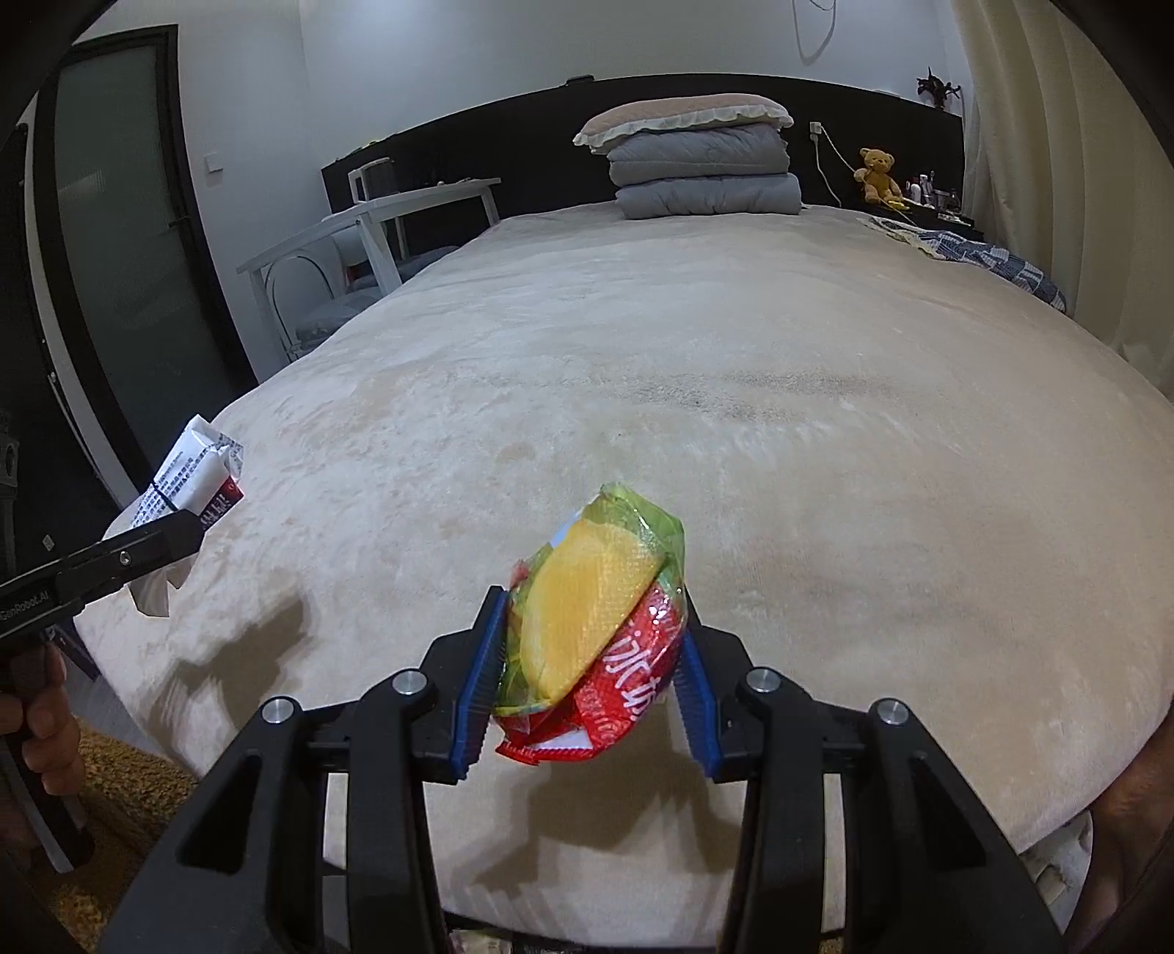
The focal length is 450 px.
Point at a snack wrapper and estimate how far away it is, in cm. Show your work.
Location: (605, 601)
Edges: (509, 615), (681, 638)
Span in the image = sqrt((681 - 509)^2 + (638 - 615)^2) = 174 px
Actual span: about 3.6 cm
Depth = focal length * actual span / span in the image = 450 * 3.6 / 174 = 9.3 cm
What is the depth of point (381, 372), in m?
0.402
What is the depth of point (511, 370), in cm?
35.9
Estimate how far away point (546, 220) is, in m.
1.406
